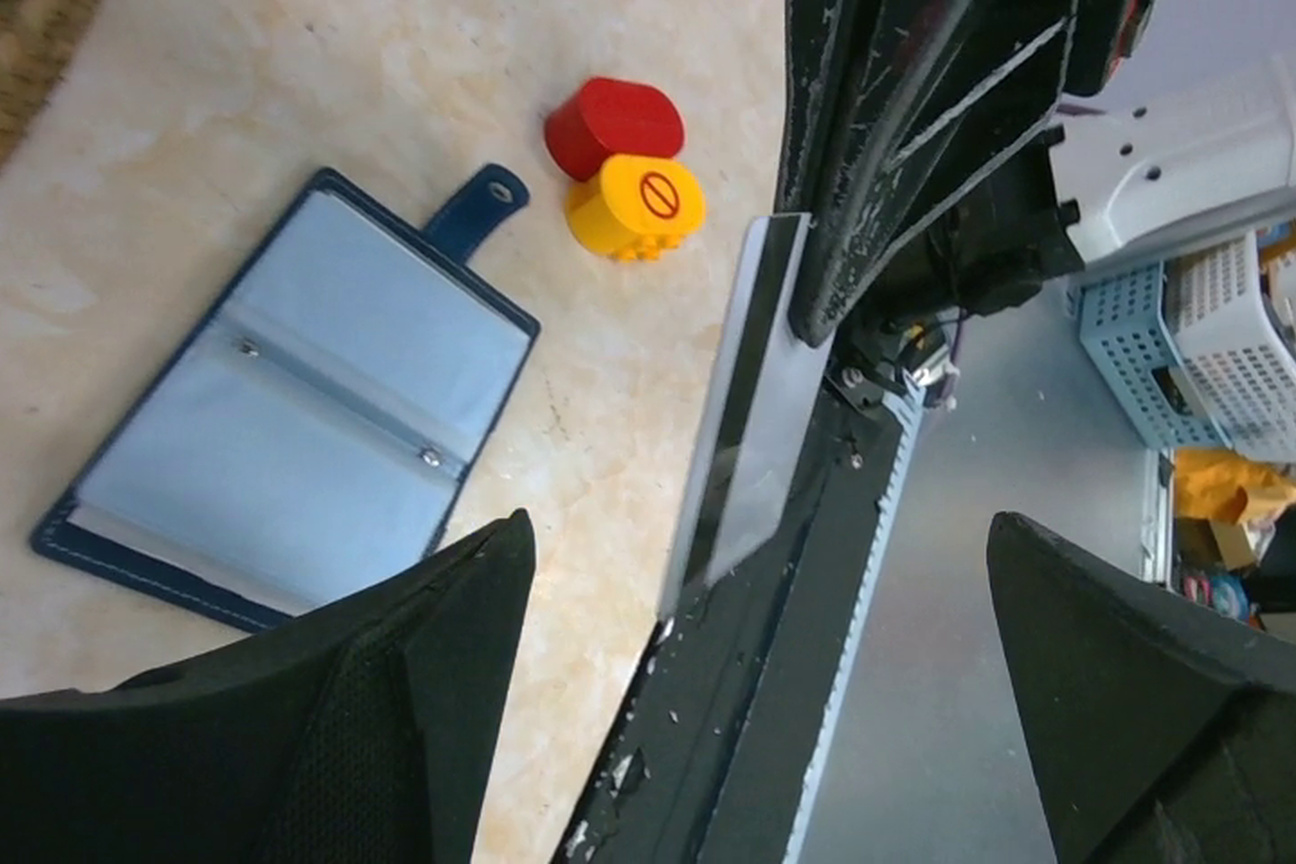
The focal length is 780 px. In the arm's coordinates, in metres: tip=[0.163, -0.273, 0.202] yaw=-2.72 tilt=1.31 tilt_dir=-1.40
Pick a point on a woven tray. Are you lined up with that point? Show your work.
Woven tray: at (36, 40)
Spot straight below the gripper: (704, 545)
Gap right in the picture ≈ -0.131 m
Gap up in the picture ≈ 0.128 m
Picture right, in the arm's axes = (cos(yaw), sin(yaw)) = (cos(-2.72), sin(-2.72)) = (-0.912, -0.409)
Picture up, in the arm's axes = (-sin(yaw), cos(yaw)) = (0.409, -0.912)
Move = gap right · picture right + gap up · picture up = -0.131 · (-0.912, -0.409) + 0.128 · (0.409, -0.912) = (0.172, -0.063) m
New position = tip + move = (0.163, -0.273) + (0.172, -0.063) = (0.335, -0.336) m
Distance to move = √(0.172² + (-0.063)²) = 0.183 m
Lined up (within 0.02 m)? 0.183 ≥ 0.02, so no
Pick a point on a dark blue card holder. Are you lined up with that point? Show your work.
Dark blue card holder: at (265, 490)
Spot straight below the gripper: (704, 545)
Gap right in the picture ≈ -0.052 m
Gap up in the picture ≈ 0.034 m
Picture right, in the arm's axes = (cos(yaw), sin(yaw)) = (cos(-2.72), sin(-2.72)) = (-0.912, -0.409)
Picture up, in the arm's axes = (-sin(yaw), cos(yaw)) = (0.409, -0.912)
Move = gap right · picture right + gap up · picture up = -0.052 · (-0.912, -0.409) + 0.034 · (0.409, -0.912) = (0.061, -0.010) m
New position = tip + move = (0.163, -0.273) + (0.061, -0.010) = (0.224, -0.283) m
Distance to move = √(0.061² + (-0.010)²) = 0.062 m
Lined up (within 0.02 m)? 0.062 ≥ 0.02, so no
